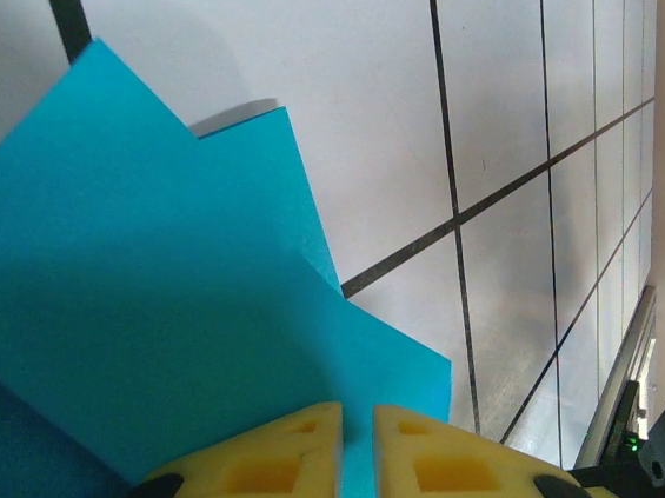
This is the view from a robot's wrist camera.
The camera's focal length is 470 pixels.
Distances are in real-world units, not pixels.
Prompt: What's the distance between the spot at pixel (268,305) and the spot at pixel (218,192)?
Response: 0.9 inches

Prompt: how far away is the spot at pixel (268,305) from the camera in this shot
Response: 3.4 inches

Prompt: Distance of the spot at pixel (218,280) from the lens?
Response: 3.1 inches

